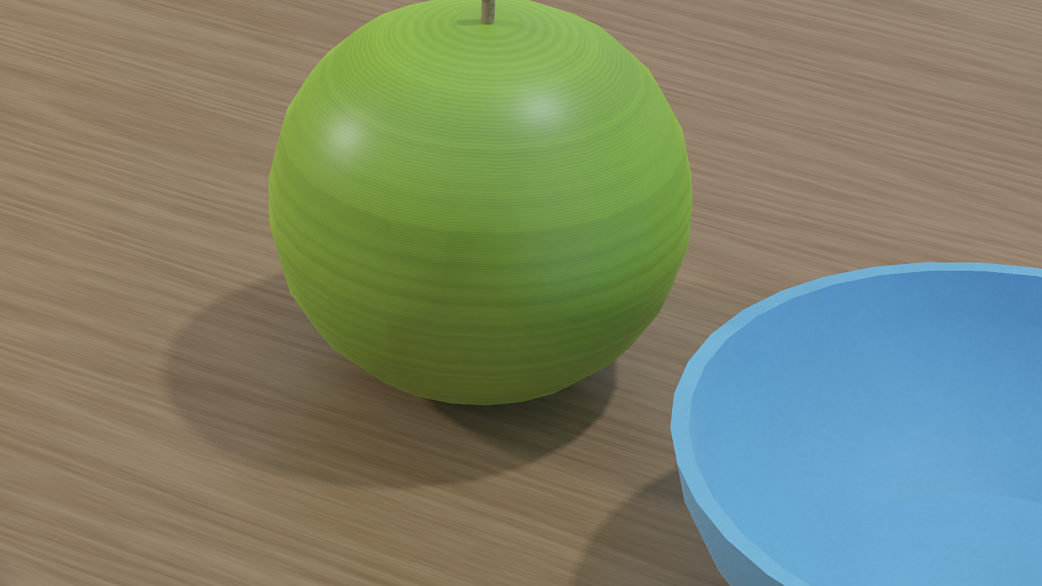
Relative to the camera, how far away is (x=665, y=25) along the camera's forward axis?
2.016 ft

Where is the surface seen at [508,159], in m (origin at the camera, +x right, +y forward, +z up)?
(-0.002, 0.420, 0.023)

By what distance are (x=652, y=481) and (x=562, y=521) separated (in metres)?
0.02

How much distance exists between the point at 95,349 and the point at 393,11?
0.296ft

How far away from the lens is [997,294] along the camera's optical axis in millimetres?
445

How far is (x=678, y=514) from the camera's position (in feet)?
1.44

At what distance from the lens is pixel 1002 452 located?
0.44 m

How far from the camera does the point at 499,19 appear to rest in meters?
0.44

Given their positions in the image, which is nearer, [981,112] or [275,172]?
[275,172]

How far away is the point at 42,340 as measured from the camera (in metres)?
0.48

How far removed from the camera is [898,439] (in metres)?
0.44

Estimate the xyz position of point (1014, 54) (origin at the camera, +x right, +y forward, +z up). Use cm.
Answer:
(12.4, 60.8, 6.0)

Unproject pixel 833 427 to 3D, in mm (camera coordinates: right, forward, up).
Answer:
(57, 439, -24)

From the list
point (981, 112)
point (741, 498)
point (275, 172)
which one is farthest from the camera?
point (981, 112)

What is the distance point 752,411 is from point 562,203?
5.0 centimetres

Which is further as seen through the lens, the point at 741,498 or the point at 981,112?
the point at 981,112

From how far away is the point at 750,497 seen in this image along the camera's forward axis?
1.375 feet

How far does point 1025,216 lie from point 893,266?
10.4cm

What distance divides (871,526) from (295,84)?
0.21m

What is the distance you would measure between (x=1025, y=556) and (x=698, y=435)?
65mm

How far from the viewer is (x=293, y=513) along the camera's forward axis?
434 millimetres

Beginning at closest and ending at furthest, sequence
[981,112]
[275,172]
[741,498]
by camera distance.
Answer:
[741,498] → [275,172] → [981,112]

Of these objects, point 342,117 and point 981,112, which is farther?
point 981,112
